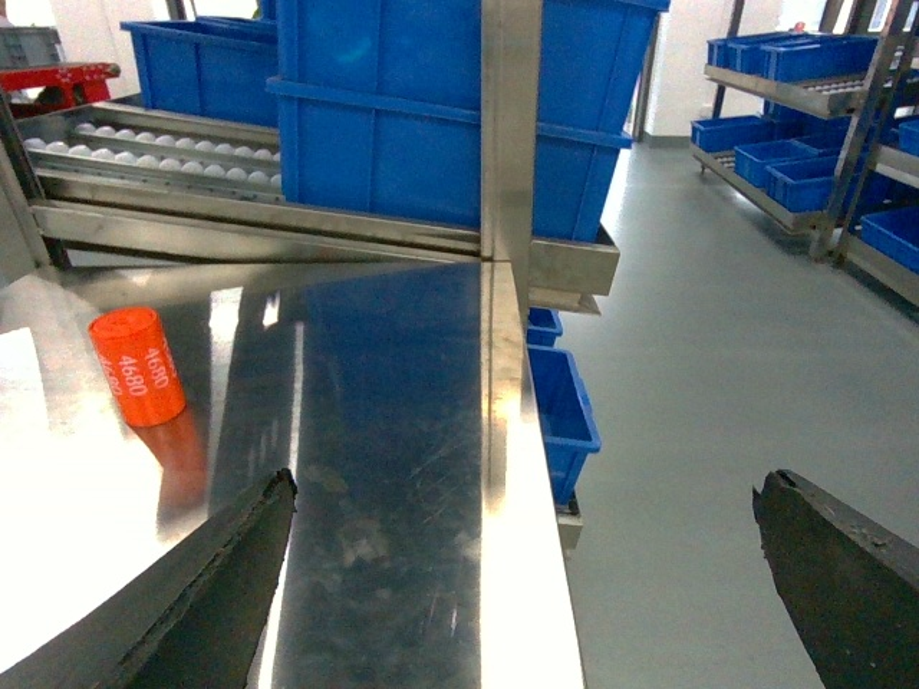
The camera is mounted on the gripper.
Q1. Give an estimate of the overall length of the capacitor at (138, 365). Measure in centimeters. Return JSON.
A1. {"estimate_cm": 9.4}

